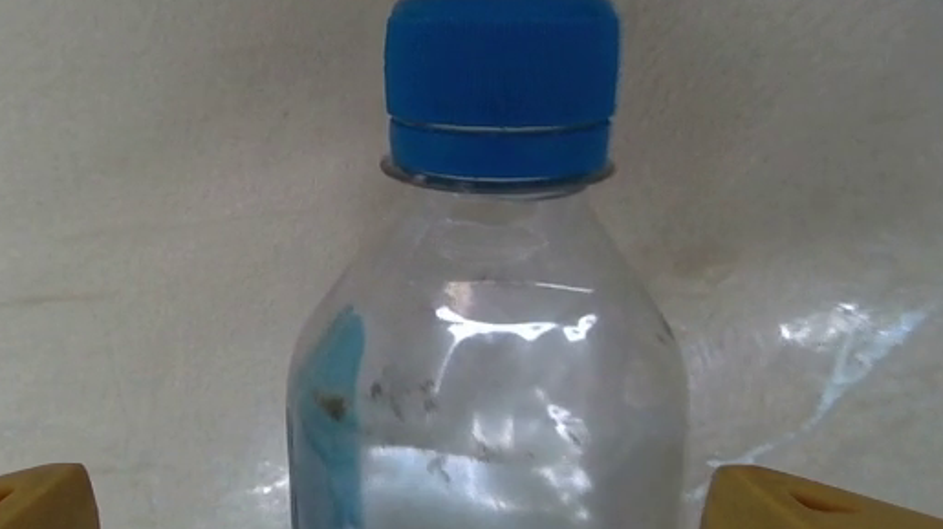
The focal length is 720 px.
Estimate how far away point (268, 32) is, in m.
0.133
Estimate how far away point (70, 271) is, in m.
0.158
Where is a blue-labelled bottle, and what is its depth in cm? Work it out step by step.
Pixel: (489, 379)
Endpoints: (301, 337), (672, 337)
Apparent size = 672 - 301 = 371 px
Actual size ≈ 7.2 cm
Distance from the camera = focal length · actual size / apparent size = 720 · 7.2 / 371 = 14.0 cm
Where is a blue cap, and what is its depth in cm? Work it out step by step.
Pixel: (500, 79)
Endpoints: (387, 88), (616, 88)
Apparent size = 616 - 387 = 229 px
Actual size ≈ 3.0 cm
Distance from the camera = focal length · actual size / apparent size = 720 · 3.0 / 229 = 9.4 cm
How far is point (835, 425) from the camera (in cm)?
13.0
